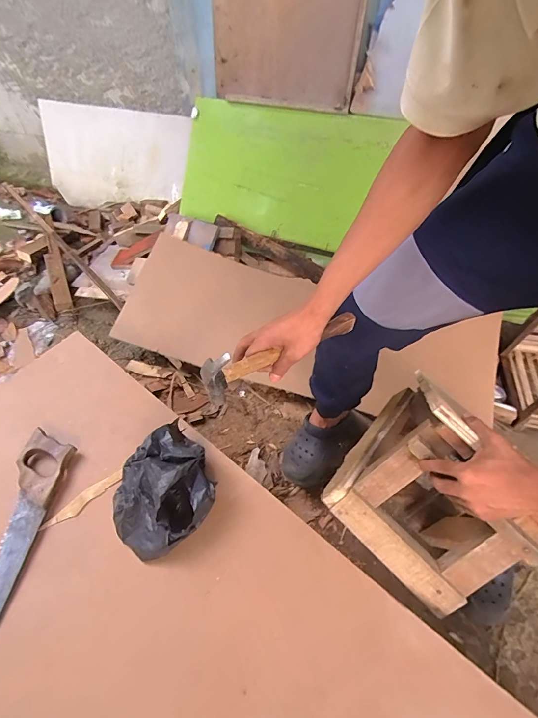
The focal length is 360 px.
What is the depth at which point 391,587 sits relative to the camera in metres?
0.82

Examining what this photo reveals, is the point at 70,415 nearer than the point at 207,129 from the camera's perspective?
Yes

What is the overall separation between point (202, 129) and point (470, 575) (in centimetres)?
151.1

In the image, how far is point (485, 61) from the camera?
0.27 meters

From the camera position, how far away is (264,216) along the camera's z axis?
1.39 m

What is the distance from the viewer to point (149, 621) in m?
0.52

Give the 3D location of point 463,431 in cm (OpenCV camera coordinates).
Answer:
(27.0, 10.0, 50.4)

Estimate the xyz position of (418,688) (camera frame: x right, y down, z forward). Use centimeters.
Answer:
(20.0, 44.0, 48.2)

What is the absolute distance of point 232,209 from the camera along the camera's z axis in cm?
140.6

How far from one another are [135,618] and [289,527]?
26.8cm

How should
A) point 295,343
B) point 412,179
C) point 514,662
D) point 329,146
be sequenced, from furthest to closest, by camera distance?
point 329,146, point 514,662, point 295,343, point 412,179

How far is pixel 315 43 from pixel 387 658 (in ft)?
5.21

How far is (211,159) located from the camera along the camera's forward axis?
1.34 meters

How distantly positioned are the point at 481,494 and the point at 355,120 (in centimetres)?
128.4

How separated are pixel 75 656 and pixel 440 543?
66.3 centimetres

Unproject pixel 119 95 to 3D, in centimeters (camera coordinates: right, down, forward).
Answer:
(-65.8, -115.8, 154.9)

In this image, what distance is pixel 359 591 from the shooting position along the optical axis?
551 mm

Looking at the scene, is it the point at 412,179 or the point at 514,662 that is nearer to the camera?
the point at 412,179

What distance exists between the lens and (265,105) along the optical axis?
1.30 metres

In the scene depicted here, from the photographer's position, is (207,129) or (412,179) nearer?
(412,179)

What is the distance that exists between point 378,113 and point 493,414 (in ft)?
3.49

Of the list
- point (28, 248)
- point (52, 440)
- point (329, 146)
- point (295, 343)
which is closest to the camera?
point (295, 343)

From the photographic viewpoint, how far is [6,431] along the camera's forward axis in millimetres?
699
